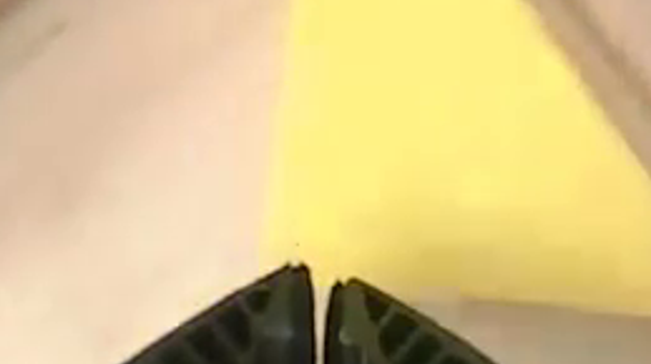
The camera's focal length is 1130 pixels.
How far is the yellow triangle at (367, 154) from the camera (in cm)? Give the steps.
Real size ≈ 4.7 cm
Opposite edges: (264, 228), (544, 29)
Size in the image = √((544 − 264)² + (228 − 29)²) = 344 px
Distance = focal length × real size / size in the image = 1130 × 4.7 / 344 = 15.4 cm
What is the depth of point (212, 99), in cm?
15.4
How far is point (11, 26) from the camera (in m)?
0.149
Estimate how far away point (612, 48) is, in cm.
15.6
